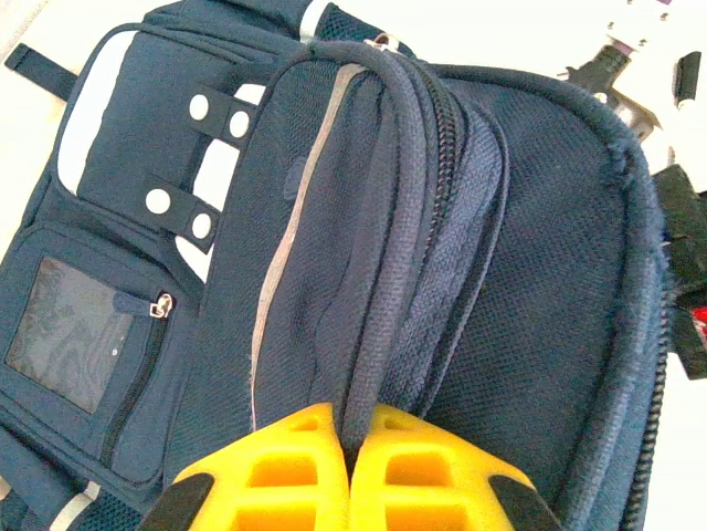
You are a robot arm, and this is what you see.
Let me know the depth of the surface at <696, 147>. Estimated at 35.2 cm.
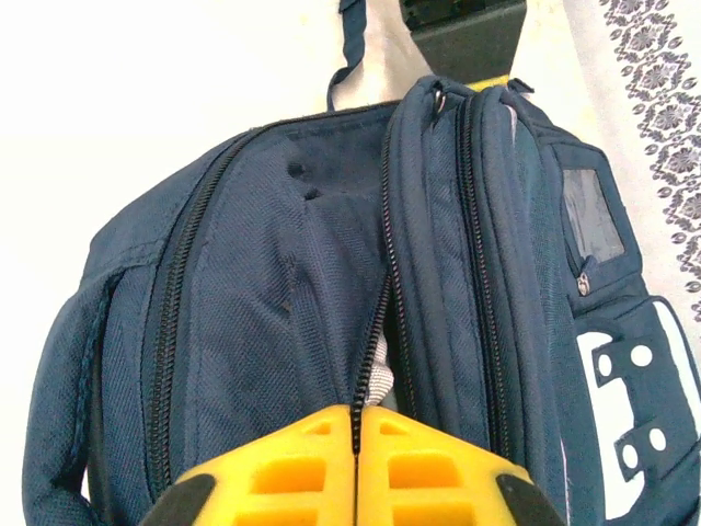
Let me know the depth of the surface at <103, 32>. Estimated at 23.3 cm.
